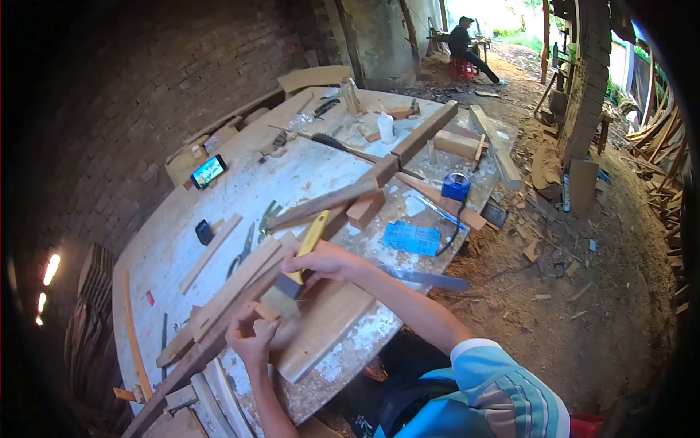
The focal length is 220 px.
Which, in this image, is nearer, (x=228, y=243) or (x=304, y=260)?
(x=304, y=260)

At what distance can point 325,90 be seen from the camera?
3.576 ft

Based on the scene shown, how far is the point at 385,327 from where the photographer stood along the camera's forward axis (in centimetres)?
36.1

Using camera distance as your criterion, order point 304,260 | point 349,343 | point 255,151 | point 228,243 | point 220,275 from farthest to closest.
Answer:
1. point 255,151
2. point 228,243
3. point 220,275
4. point 349,343
5. point 304,260

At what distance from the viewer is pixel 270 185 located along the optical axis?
2.241 ft

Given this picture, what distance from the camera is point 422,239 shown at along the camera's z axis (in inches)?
17.08

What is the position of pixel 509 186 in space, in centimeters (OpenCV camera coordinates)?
(37.1, -9.5, 43.5)

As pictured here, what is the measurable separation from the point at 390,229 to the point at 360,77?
2.811m

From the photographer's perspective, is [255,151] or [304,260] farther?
[255,151]

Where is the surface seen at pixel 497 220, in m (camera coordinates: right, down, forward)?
(0.387, -0.015, 0.519)

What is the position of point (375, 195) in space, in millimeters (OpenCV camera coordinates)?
(46, -65, 481)

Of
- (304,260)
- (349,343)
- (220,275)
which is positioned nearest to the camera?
(304,260)

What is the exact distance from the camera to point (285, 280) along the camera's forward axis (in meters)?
0.336

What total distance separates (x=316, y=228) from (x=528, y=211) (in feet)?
5.018

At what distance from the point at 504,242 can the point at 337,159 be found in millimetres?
1135

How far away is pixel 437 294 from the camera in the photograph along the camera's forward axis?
3.683 feet

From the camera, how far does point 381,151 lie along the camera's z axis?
0.648 meters

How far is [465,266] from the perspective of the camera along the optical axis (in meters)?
1.156

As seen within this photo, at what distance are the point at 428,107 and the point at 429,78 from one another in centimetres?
315.5

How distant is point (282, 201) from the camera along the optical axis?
2.018 ft

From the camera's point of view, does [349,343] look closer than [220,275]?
Yes

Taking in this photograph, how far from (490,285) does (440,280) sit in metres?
0.963

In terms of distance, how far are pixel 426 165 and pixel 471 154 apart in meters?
0.132
